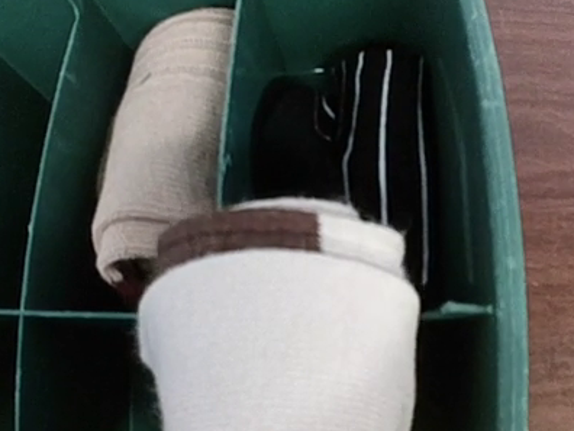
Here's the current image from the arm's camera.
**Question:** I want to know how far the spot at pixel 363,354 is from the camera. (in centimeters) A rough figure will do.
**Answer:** It's 7 centimeters away.

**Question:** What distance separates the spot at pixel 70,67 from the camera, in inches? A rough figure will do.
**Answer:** 6 inches from the camera.

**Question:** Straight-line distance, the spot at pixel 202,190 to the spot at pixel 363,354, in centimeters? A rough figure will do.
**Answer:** Roughly 7 centimeters in a straight line.

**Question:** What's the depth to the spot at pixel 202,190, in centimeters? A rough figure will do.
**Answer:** Roughly 13 centimeters.

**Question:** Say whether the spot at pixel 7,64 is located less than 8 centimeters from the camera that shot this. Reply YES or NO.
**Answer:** NO

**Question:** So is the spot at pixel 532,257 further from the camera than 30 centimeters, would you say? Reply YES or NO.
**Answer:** NO

